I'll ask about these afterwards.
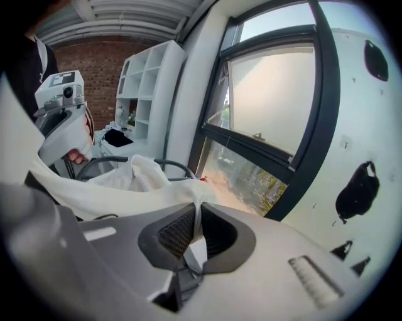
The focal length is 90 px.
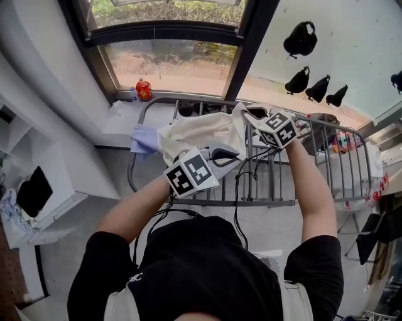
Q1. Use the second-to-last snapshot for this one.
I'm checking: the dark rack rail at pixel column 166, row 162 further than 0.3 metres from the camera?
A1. Yes

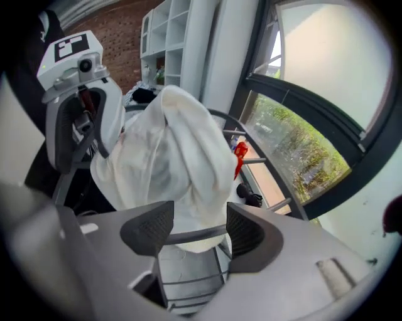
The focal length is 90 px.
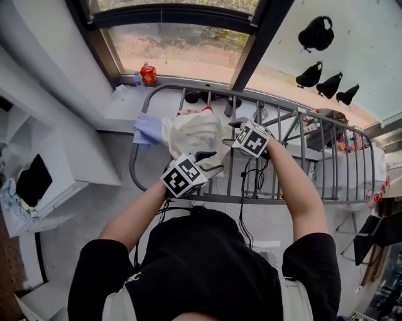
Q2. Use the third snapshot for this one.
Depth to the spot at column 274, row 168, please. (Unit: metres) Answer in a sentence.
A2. The depth is 0.192 metres.

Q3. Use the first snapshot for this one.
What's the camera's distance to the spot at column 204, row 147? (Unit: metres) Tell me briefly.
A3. Maybe 1.103 metres.

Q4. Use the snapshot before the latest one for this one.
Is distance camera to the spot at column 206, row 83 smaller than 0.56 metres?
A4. No

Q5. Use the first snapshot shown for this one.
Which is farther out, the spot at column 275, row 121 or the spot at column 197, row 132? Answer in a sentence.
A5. The spot at column 197, row 132 is further away.

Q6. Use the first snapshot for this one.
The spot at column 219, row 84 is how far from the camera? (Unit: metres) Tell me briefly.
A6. Around 0.791 metres.

